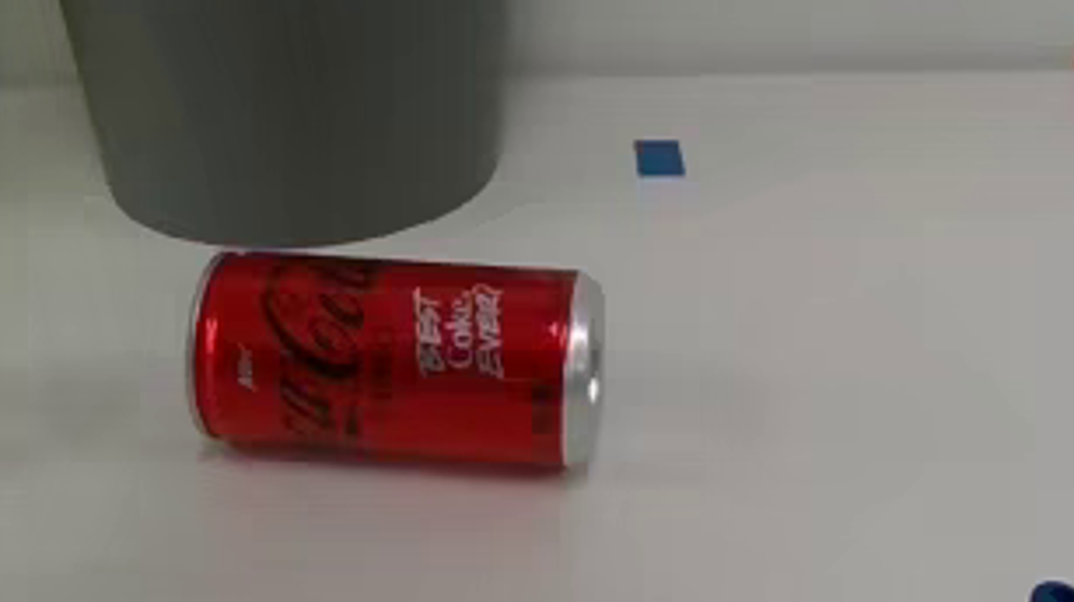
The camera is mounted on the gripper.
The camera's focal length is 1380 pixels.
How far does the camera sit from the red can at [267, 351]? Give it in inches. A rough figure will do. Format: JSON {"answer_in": 14}
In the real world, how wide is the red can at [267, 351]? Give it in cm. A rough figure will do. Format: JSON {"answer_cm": 5}
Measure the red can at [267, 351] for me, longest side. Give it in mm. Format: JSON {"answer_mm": 106}
